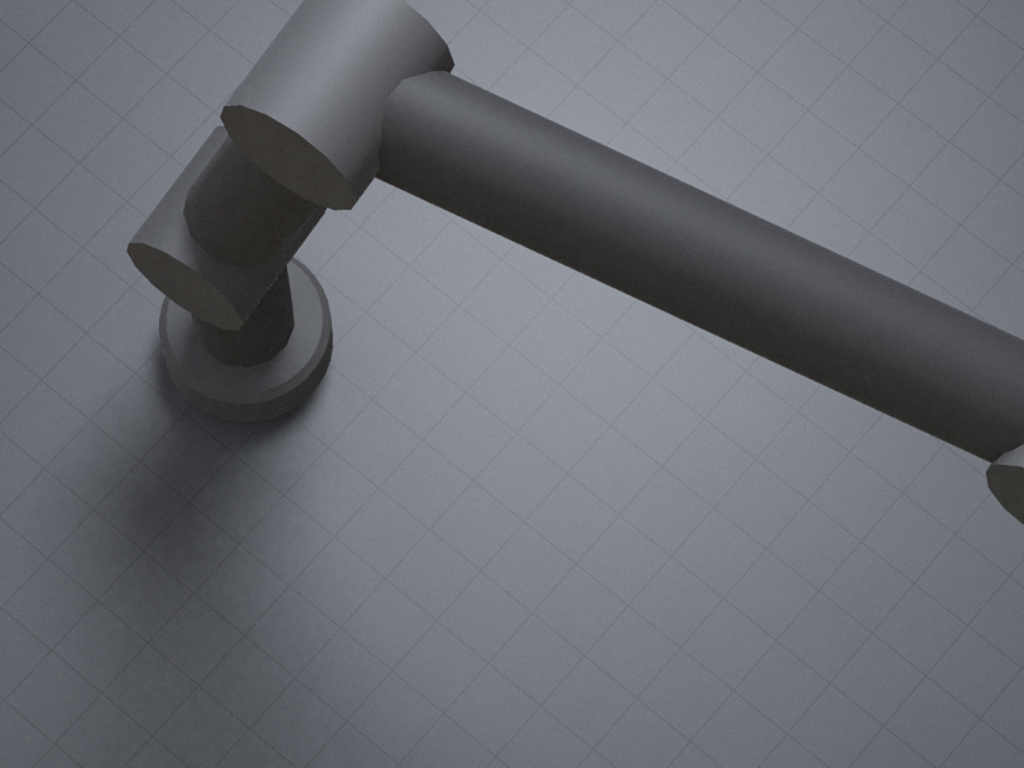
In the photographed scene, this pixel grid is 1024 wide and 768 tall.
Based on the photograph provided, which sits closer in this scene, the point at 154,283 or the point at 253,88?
the point at 253,88

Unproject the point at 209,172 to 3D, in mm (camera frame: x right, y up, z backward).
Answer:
(-137, 96, -1591)

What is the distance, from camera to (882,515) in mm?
1798

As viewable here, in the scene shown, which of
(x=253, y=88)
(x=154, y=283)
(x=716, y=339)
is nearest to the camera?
(x=253, y=88)

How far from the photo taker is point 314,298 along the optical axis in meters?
1.801

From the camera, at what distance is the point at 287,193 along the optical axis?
1511mm

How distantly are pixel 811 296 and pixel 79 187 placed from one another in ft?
1.849

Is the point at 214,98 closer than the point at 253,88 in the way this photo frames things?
No

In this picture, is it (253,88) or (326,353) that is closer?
(253,88)

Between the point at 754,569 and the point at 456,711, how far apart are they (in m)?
0.169

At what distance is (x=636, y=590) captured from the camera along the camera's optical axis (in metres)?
1.783

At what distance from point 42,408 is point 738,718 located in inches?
15.51

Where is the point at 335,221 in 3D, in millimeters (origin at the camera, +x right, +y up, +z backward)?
(-93, 86, -1854)

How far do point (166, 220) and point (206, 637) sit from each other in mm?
237

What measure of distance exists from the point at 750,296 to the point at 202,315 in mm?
366

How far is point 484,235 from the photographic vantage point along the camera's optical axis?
6.076 ft

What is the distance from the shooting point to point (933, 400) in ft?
4.699

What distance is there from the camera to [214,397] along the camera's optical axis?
178.5cm

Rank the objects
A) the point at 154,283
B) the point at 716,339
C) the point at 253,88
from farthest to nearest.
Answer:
the point at 716,339 > the point at 154,283 > the point at 253,88

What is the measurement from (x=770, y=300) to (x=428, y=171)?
5.86 inches

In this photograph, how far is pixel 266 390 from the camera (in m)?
1.783

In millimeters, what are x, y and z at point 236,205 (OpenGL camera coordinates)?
(-123, 80, -1562)

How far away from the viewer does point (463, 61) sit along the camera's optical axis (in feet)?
6.193
